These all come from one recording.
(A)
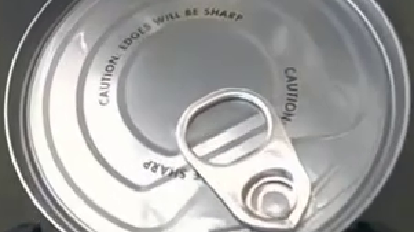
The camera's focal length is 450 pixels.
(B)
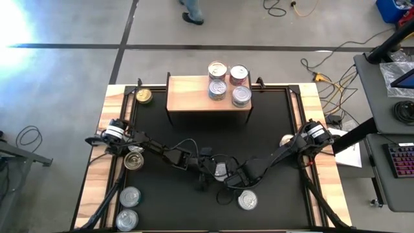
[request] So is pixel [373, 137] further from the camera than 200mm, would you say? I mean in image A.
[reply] No.
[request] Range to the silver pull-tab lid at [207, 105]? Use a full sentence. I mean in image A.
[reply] The silver pull-tab lid at [207, 105] is at a depth of 104mm.
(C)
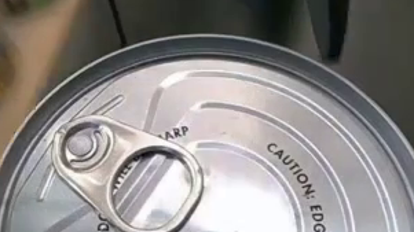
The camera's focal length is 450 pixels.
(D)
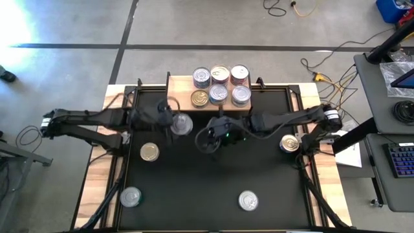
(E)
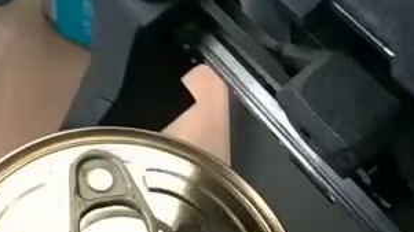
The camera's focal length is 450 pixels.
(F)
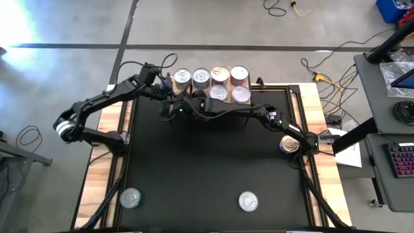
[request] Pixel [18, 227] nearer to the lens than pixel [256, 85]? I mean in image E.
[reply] Yes.
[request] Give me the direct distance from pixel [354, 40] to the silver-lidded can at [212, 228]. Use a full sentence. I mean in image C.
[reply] The distance of pixel [354, 40] from the silver-lidded can at [212, 228] is about 455mm.
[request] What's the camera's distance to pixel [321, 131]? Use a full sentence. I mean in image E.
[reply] The z-distance from the camera to pixel [321, 131] is 100mm.
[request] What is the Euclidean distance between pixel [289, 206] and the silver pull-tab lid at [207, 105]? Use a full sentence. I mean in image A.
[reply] The distance of pixel [289, 206] from the silver pull-tab lid at [207, 105] is about 29mm.
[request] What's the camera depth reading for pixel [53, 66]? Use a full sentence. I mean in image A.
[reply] In camera coordinates, pixel [53, 66] has a depth of 113mm.
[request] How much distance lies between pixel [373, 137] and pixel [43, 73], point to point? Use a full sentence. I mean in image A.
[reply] Pixel [373, 137] and pixel [43, 73] are 81mm apart.
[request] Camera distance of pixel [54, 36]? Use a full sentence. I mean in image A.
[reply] The picture puts pixel [54, 36] at a depth of 116mm.
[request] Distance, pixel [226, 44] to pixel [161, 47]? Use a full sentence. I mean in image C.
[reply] A straight line from pixel [226, 44] to pixel [161, 47] would be 14mm long.
